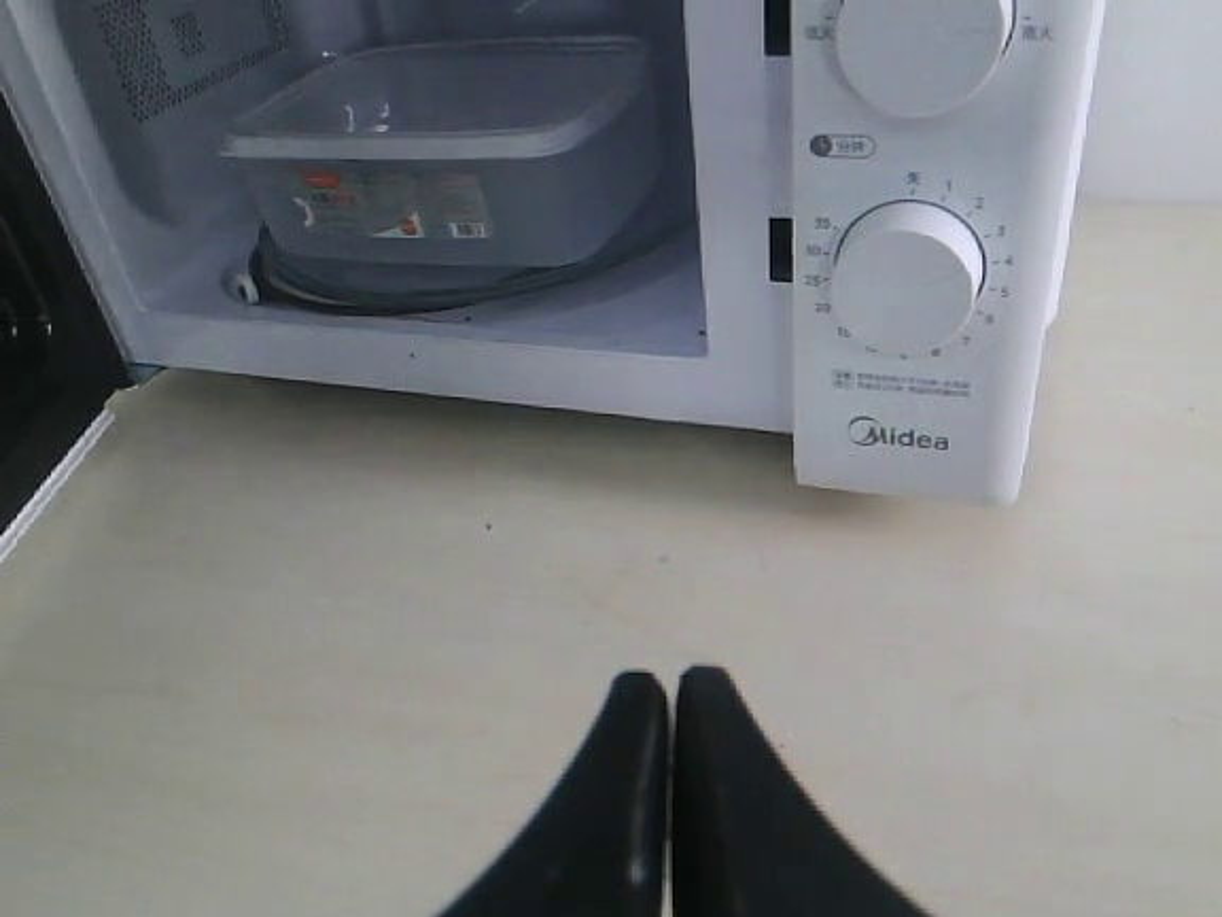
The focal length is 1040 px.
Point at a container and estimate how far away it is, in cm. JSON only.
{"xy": [501, 149], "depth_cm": 42.2}
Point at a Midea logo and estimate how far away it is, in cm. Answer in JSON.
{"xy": [870, 434], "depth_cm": 36.6}
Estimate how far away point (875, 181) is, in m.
0.312
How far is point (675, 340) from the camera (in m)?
0.424
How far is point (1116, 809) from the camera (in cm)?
29.1
